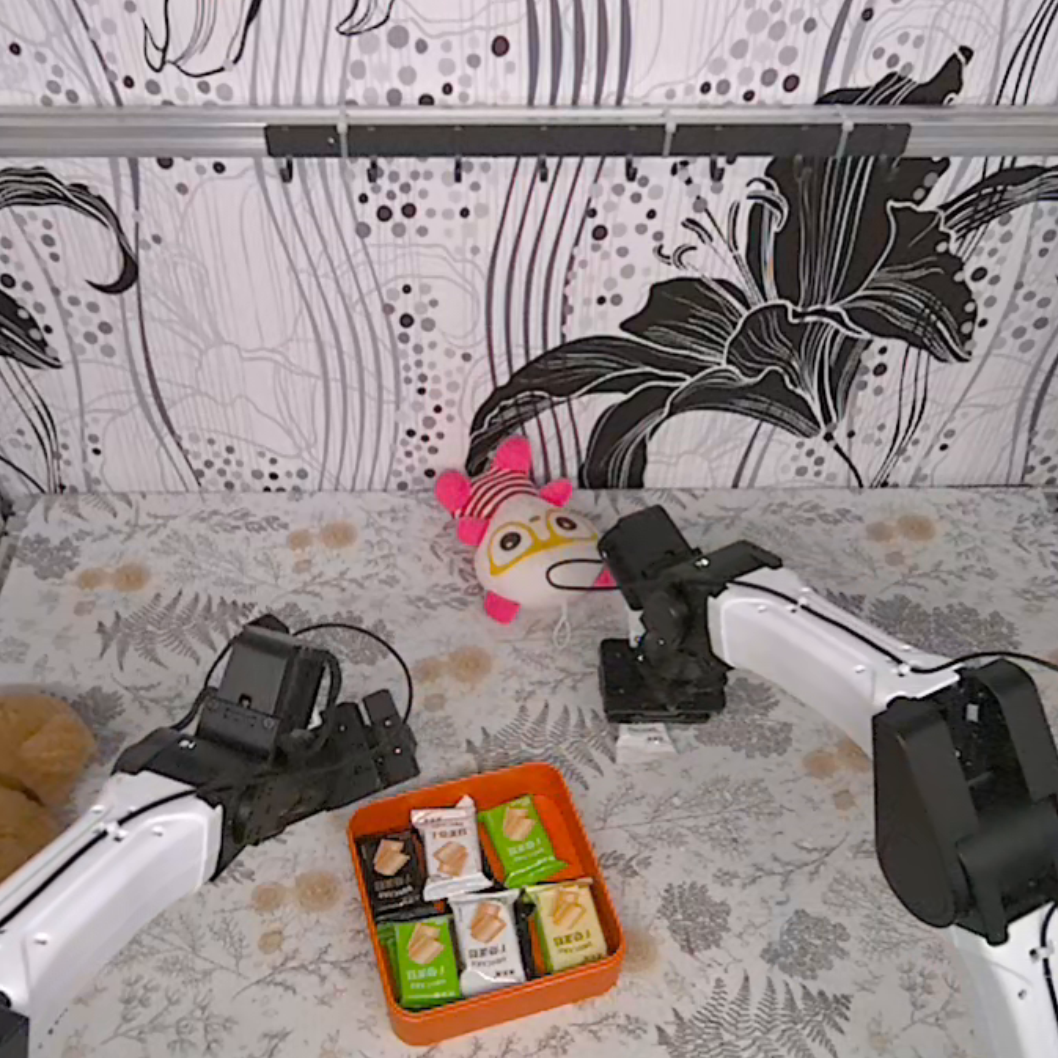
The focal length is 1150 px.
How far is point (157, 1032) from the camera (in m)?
0.884
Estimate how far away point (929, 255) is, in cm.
105.9
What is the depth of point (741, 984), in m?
0.900
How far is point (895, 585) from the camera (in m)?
1.166
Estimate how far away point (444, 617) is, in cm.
114.0
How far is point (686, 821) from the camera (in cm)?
99.2
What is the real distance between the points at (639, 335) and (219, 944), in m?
0.677
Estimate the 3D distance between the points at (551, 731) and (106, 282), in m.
0.588
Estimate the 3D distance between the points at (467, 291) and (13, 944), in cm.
76.7
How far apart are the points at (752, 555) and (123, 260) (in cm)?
64.2
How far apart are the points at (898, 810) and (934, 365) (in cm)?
68.3
